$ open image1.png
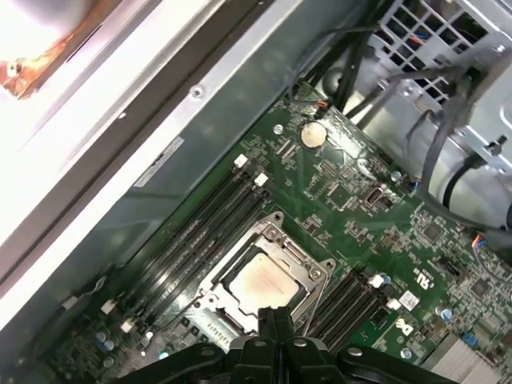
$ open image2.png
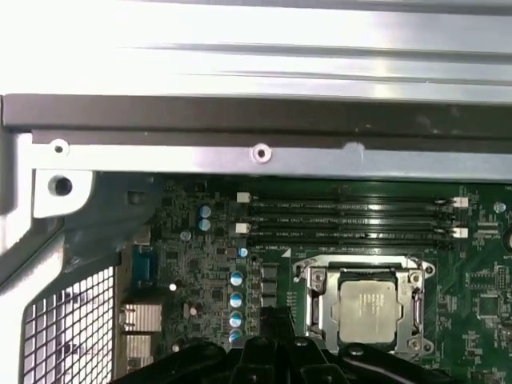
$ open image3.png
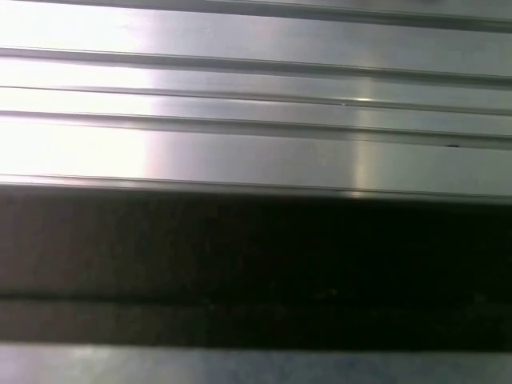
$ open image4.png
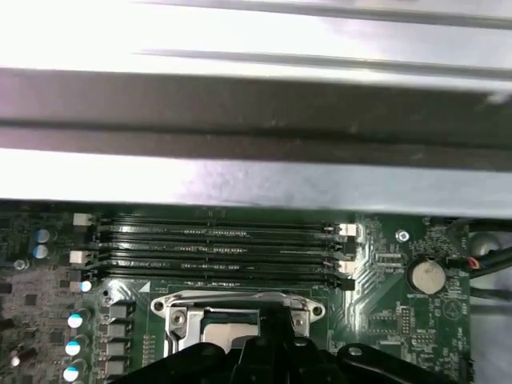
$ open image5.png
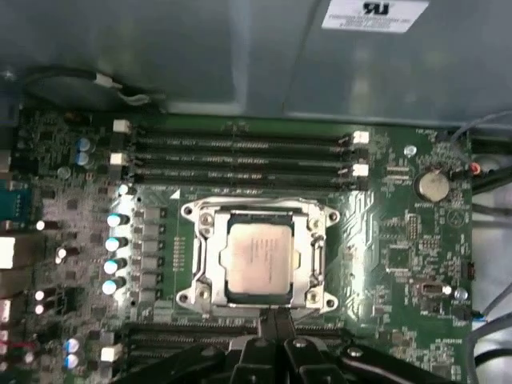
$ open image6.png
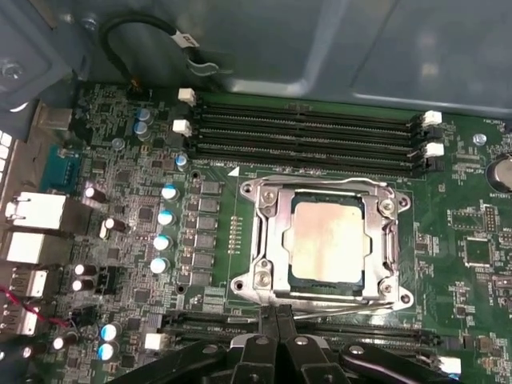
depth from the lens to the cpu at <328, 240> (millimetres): 176
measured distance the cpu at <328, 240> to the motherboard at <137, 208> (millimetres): 111
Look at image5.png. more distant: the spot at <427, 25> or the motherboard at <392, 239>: motherboard at <392, 239>
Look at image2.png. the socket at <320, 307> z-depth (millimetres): 219
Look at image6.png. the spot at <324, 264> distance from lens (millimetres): 173
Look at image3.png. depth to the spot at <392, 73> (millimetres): 203
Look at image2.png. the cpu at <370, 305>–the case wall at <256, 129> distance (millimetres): 186
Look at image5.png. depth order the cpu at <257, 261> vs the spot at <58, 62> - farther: cpu at <257, 261>
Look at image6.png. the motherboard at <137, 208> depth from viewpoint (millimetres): 184
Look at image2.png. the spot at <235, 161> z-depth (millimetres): 78
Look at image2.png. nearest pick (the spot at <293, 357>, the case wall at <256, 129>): case wall at <256, 129>
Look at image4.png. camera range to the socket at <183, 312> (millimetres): 181
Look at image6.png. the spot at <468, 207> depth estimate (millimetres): 192
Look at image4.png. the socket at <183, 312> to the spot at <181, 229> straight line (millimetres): 47
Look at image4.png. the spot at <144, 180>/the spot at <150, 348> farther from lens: spot at <150, 348>
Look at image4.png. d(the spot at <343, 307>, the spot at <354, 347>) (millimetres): 84
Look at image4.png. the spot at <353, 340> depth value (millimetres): 190
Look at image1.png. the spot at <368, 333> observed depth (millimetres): 235
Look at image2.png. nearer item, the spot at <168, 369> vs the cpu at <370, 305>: spot at <168, 369>
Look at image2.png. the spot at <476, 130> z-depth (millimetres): 77
